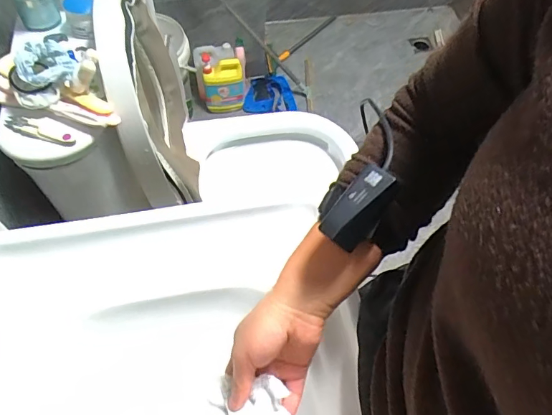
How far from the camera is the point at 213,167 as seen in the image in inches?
46.37

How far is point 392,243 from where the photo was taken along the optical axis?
0.379 metres

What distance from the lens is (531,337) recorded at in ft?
0.536

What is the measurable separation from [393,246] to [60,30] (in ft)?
2.188

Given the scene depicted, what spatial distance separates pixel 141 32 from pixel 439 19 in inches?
66.56

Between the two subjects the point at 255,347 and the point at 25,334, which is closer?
the point at 255,347

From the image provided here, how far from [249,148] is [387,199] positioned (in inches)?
33.60

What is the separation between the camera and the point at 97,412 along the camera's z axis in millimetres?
473

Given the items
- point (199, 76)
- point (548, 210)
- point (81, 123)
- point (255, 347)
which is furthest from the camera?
point (199, 76)

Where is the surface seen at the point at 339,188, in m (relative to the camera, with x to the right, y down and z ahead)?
(0.056, -0.017, 0.380)

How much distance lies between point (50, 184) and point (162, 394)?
1.208 feet

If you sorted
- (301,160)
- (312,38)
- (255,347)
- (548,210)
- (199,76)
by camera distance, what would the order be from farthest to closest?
(312,38), (199,76), (301,160), (255,347), (548,210)

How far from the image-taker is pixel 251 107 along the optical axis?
1.691m

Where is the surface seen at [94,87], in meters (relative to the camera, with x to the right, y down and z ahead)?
(-0.279, -0.185, 0.663)

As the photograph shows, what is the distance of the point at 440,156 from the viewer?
359mm

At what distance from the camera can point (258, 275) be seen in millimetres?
512

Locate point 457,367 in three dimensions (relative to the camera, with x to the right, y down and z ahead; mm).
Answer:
(96, 85, 230)

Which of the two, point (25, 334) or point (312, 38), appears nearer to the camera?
point (25, 334)

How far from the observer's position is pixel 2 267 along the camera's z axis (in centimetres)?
47.6

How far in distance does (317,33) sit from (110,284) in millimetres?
1731

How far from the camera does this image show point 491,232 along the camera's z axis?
0.185 metres

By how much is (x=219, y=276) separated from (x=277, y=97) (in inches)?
53.06

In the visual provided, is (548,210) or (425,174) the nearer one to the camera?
(548,210)
